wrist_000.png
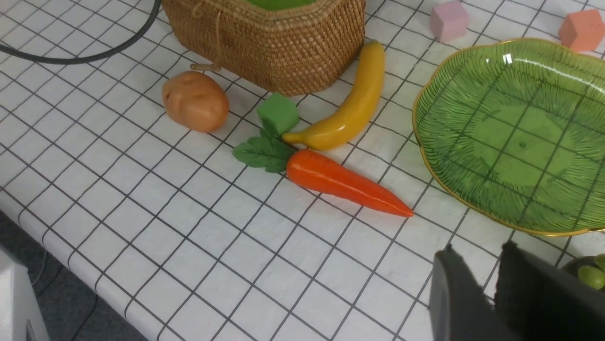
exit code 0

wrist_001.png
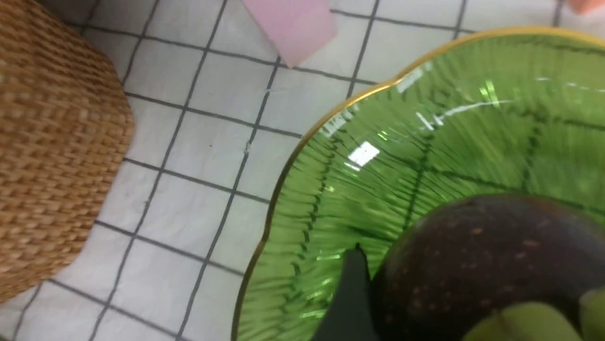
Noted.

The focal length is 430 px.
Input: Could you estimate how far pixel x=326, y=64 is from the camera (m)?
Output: approximately 0.261 m
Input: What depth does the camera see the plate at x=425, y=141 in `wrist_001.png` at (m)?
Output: approximately 0.228 m
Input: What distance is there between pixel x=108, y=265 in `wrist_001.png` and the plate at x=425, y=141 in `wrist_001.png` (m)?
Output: approximately 0.196 m
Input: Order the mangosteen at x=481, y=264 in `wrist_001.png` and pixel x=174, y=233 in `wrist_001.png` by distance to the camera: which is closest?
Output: the mangosteen at x=481, y=264 in `wrist_001.png`
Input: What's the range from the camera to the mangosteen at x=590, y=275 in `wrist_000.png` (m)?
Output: approximately 0.355 m
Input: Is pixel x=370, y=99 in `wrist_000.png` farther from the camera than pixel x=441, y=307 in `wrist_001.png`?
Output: yes
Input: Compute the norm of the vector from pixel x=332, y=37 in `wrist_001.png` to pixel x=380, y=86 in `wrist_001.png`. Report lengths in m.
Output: approximately 0.071 m
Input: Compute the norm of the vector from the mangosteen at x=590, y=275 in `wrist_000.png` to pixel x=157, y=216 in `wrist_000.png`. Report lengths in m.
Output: approximately 0.430 m
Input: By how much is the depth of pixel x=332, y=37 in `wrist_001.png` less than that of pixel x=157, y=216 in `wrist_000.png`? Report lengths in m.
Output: 0.228 m
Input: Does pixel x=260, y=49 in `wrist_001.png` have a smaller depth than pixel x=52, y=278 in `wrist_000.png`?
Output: yes
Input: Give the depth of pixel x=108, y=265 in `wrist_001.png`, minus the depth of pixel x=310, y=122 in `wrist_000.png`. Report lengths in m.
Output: -0.276 m
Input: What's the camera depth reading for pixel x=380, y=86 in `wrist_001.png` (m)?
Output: approximately 0.211 m
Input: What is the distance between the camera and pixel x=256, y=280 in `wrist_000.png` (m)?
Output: approximately 0.443 m
